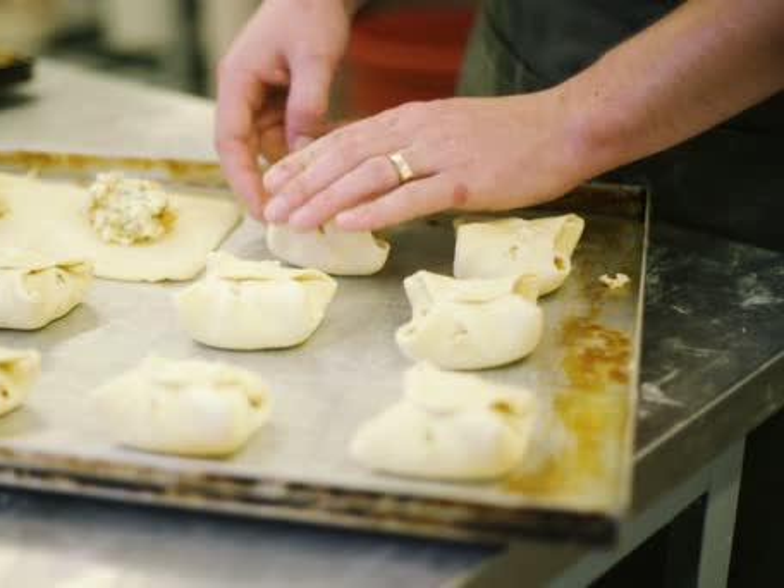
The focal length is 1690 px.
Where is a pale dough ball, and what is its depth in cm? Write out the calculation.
Position in the image: (184, 406)
Endpoints: (91, 404), (270, 408)
Size in the image = √((270 - 91)² + (408 - 404)²) = 179 px
Physical size ≈ 7.7 cm
Depth = focal length × physical size / size in the image = 1690 × 7.7 / 179 = 72.7 cm
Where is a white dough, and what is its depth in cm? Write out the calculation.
Position in the image: (447, 428)
Endpoints: (351, 442), (533, 418)
Size in the image = √((533 - 351)² + (442 - 418)²) = 184 px
Physical size ≈ 7.7 cm
Depth = focal length × physical size / size in the image = 1690 × 7.7 / 184 = 70.7 cm
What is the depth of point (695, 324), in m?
0.843
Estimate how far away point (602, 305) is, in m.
0.841
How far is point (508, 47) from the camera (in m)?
1.056
